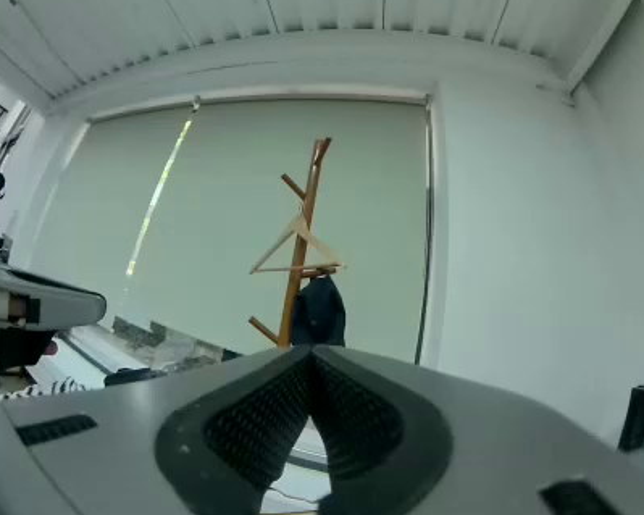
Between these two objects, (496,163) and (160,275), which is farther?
(160,275)

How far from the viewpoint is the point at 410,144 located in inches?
52.71

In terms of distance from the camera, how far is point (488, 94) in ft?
3.645

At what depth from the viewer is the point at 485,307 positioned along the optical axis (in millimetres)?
905

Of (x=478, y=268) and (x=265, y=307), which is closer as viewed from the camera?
(x=478, y=268)

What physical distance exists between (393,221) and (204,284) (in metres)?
1.107

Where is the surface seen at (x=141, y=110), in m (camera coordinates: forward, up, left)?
(1.726, 1.370, 1.725)

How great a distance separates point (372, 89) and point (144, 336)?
7.257 feet

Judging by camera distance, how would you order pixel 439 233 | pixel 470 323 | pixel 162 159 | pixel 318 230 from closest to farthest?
pixel 470 323 < pixel 439 233 < pixel 318 230 < pixel 162 159

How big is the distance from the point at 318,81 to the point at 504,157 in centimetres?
123.0

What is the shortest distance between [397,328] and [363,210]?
62.5cm

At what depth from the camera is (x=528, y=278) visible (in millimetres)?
902

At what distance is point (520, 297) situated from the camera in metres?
0.892

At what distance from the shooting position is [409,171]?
1.302m

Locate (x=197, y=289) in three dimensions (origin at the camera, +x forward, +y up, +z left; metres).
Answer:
(1.317, -0.198, 0.715)

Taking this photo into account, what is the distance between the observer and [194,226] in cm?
140.4

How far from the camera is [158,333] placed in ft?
4.369
